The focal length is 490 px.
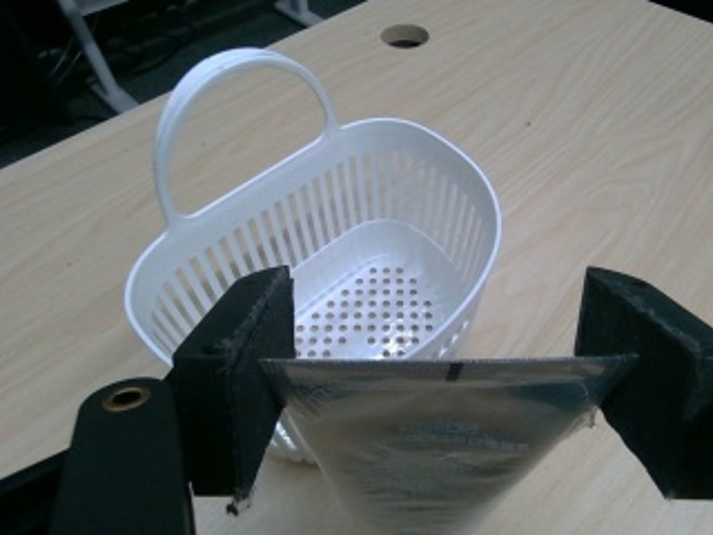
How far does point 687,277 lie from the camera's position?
298 mm

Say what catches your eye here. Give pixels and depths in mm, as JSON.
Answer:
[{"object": "pouch", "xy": [446, 440], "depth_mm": 75}, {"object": "basket", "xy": [368, 250], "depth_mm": 309}]

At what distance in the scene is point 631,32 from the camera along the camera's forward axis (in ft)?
1.58

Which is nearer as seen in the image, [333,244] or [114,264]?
[333,244]

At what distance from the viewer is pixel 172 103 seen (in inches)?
7.11

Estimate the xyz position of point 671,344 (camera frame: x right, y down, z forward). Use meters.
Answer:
(0.047, 0.011, 0.068)

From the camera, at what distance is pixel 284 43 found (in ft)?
1.63

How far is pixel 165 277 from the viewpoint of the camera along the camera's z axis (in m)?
0.21

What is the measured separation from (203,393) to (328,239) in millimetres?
221

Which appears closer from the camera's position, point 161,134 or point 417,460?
point 417,460

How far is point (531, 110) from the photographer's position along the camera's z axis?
1.348ft

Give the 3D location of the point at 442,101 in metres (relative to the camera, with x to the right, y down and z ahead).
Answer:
(0.077, -0.147, 0.425)

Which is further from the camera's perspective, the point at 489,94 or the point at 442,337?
the point at 489,94

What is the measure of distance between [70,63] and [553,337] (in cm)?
188.7

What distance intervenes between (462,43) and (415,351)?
0.41 metres

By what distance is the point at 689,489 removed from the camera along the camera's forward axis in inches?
2.66

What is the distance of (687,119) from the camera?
0.39 meters

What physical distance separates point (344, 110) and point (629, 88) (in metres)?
0.26
